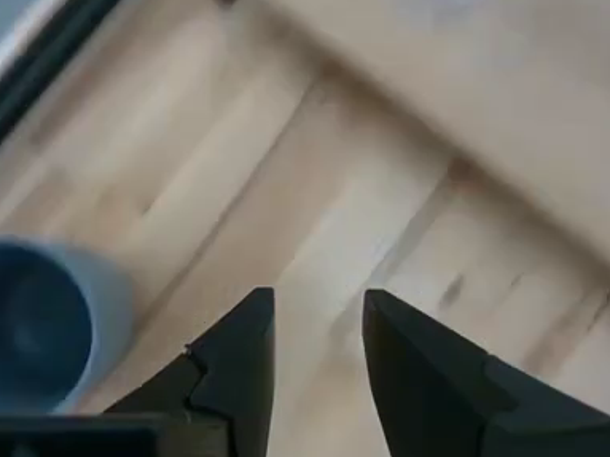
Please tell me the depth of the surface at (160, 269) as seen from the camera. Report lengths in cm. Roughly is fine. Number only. 31
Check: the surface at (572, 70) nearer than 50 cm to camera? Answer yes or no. yes
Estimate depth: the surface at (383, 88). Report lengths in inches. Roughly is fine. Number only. 11
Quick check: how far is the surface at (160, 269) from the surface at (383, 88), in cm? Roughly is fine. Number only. 17
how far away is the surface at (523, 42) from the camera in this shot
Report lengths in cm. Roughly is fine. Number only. 29
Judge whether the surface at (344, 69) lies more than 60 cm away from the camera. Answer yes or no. no
